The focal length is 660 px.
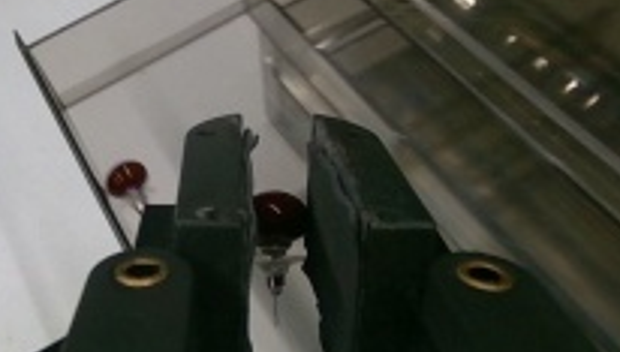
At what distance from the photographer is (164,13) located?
182 mm

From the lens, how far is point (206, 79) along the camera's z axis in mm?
279

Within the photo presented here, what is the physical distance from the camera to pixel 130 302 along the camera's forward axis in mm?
63

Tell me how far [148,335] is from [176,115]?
0.22 meters

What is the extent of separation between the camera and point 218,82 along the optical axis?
0.913 feet

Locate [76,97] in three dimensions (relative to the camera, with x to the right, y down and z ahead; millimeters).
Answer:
(-69, -23, 184)

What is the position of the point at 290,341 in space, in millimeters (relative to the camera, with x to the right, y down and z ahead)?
(-7, 54, 221)

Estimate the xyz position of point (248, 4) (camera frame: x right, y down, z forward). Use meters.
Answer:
(-0.019, -0.053, 0.197)

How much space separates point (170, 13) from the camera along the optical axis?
0.600 ft

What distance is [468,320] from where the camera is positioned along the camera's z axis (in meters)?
0.07

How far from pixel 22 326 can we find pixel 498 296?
0.652 ft

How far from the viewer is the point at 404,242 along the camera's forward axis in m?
0.07

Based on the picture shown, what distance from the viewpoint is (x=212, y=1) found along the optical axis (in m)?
0.19

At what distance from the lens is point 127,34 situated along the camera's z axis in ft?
0.59
